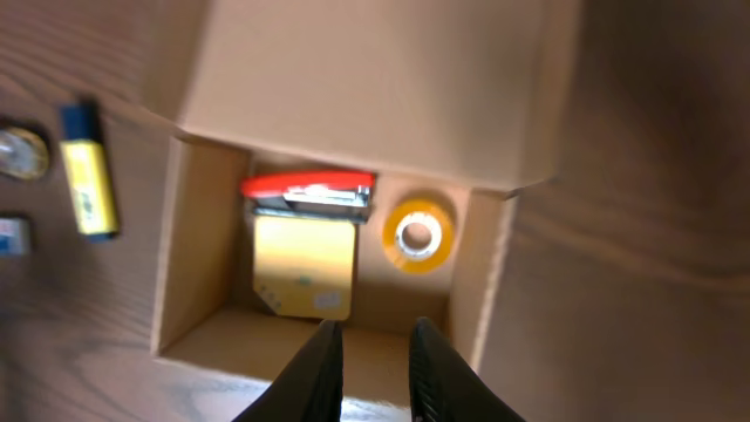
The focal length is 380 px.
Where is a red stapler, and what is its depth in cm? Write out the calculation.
Pixel: (326, 195)
Opposite edges: (241, 186), (370, 198)
Size in pixels = sqrt((370 - 241)^2 + (198 - 186)^2) = 130 px
Actual size: about 10.0 cm
Depth = focal length * actual size / size in pixels = 380 * 10.0 / 130 = 29.2 cm
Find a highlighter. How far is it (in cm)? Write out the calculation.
Pixel: (82, 147)
Opposite edges: (74, 105), (99, 241)
Size in pixels = sqrt((99 - 74)^2 + (241 - 105)^2) = 138 px
Actual size: about 11.3 cm
Depth = focal length * actual size / size in pixels = 380 * 11.3 / 138 = 31.1 cm
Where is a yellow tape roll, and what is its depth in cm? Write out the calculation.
Pixel: (415, 259)
Opposite edges: (410, 272), (425, 200)
Size in pixels = sqrt((425 - 410)^2 + (272 - 200)^2) = 74 px
Actual size: about 5.7 cm
Depth = focal length * actual size / size in pixels = 380 * 5.7 / 74 = 29.3 cm
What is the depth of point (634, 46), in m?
0.288
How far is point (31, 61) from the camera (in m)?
0.321
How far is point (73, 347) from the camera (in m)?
0.342
